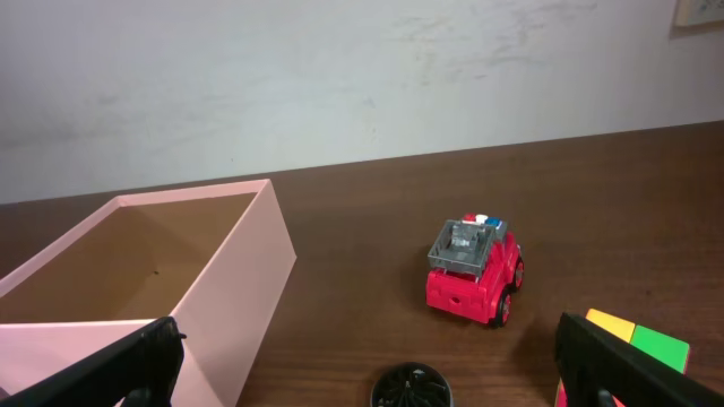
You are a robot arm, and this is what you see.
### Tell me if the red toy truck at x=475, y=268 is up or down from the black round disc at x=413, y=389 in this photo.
up

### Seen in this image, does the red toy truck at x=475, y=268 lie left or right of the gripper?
right

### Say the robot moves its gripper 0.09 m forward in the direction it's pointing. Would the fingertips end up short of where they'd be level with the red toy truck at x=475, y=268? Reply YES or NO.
YES

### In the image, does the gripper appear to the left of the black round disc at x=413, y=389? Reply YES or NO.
YES

